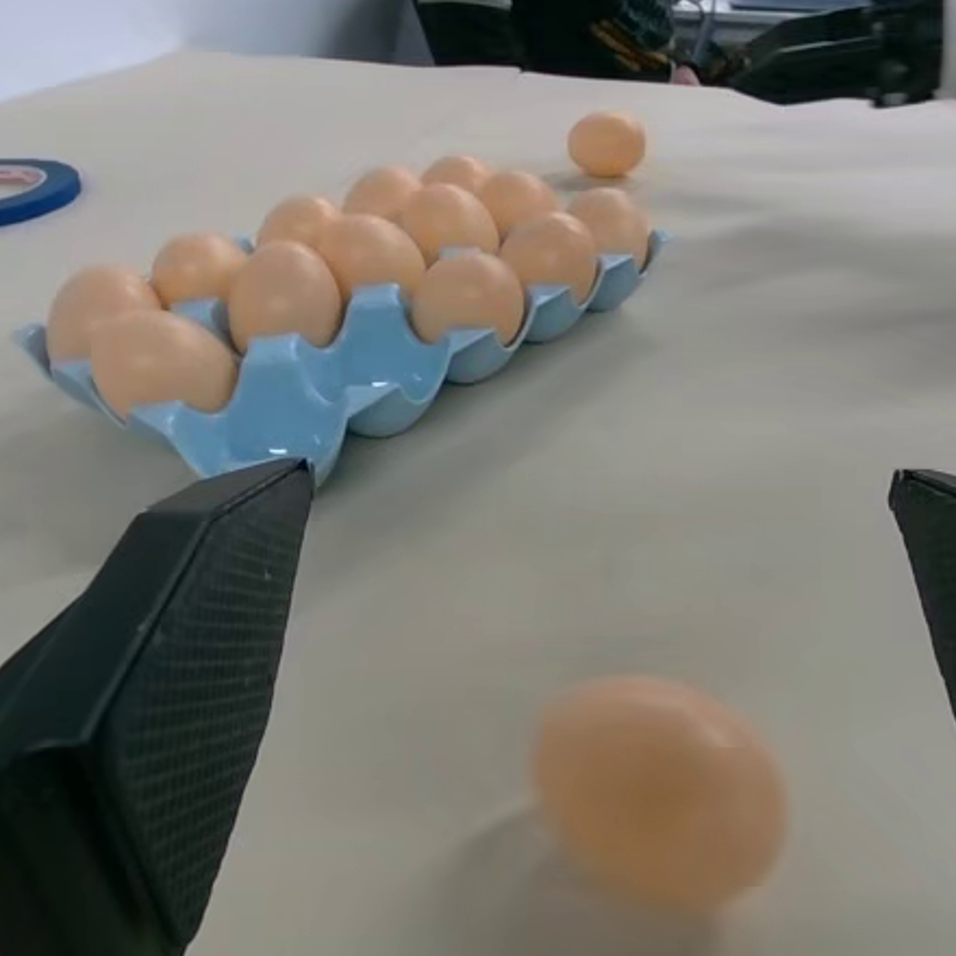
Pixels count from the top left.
Q: The egg at 661,791 — how wide is it in reality? (in inches) Tell me briefly.
A: Just about 1.9 inches.
Q: What is the distance between the camera and the egg at 661,791? (in inches) Tell me briefly.
A: Close to 5.8 inches.
